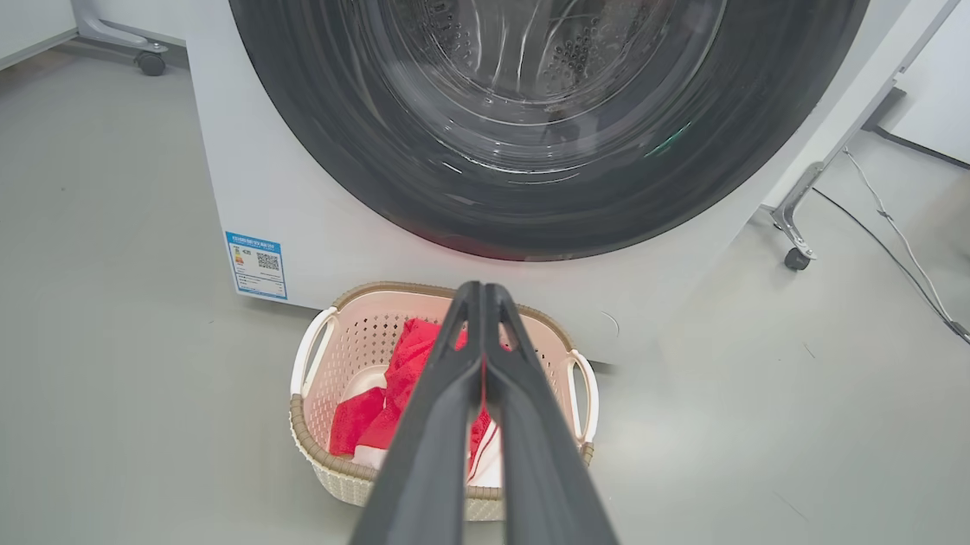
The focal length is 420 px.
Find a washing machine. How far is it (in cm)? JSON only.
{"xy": [508, 96], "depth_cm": 40.7}
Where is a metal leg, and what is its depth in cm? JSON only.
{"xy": [799, 256], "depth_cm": 111.5}
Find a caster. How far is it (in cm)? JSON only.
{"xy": [150, 61], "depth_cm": 85.5}
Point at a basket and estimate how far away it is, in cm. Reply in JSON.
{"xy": [357, 327], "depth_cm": 48.0}
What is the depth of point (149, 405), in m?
0.41
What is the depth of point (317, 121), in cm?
37.7
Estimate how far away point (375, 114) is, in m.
0.38
